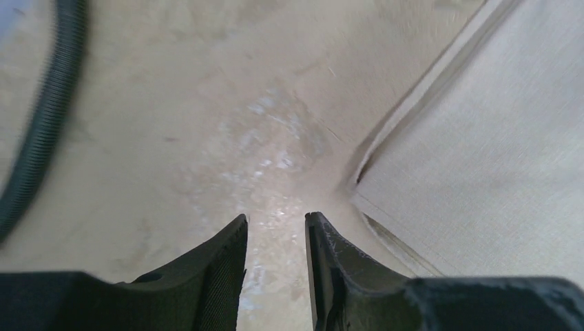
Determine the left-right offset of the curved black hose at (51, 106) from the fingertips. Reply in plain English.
I need to move sideways to line up with the curved black hose at (51, 106), and the move is 0.213 m left.
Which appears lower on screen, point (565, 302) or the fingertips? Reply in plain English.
In the 2D image, point (565, 302) appears lower than the fingertips.
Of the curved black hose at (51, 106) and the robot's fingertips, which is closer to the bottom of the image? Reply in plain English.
The robot's fingertips are closer to the bottom edge than the curved black hose at (51, 106).
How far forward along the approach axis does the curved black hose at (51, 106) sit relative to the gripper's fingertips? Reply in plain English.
Ignoring sideways offset, the curved black hose at (51, 106) is ahead of the fingertips along the gripper's pointing direction by 0.138 m.
